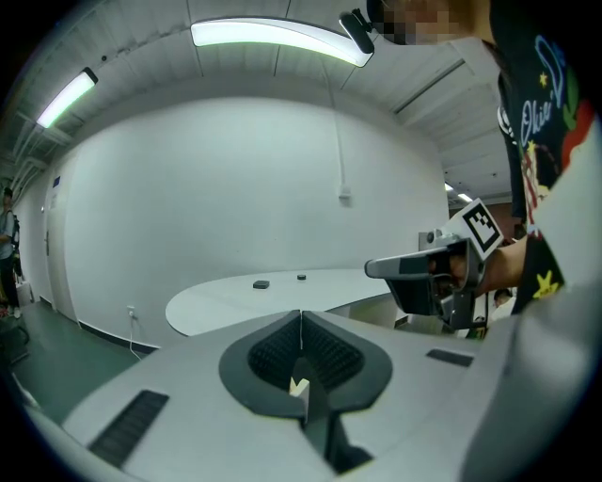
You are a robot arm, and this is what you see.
Range to the spot at (198, 202)?
Answer: 0.818 m
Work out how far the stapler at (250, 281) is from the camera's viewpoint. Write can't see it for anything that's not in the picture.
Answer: can't see it
How far is the spot at (303, 171) away from the spot at (316, 174)?
Answer: 0.103 m
